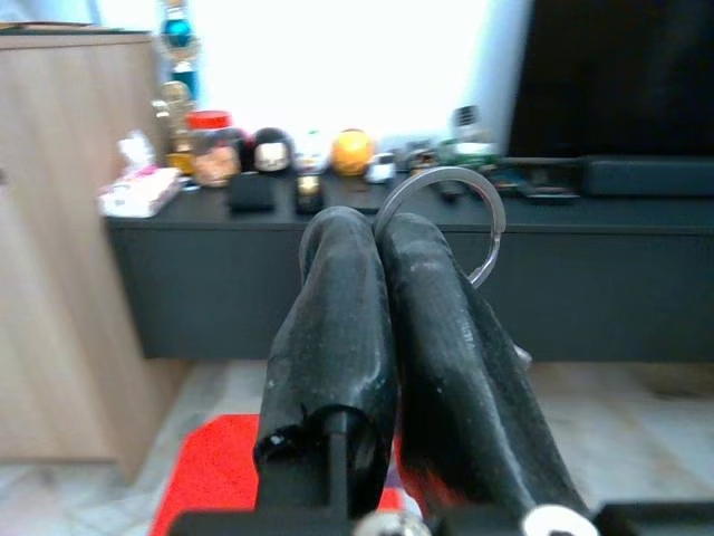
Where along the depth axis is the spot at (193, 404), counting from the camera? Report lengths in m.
1.187 m.
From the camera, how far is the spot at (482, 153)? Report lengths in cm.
113.4 cm.
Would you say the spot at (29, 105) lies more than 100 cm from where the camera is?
No.
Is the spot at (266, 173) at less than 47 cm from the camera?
No.
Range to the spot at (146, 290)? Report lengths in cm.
93.6 cm.
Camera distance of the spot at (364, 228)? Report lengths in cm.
8.4 cm.
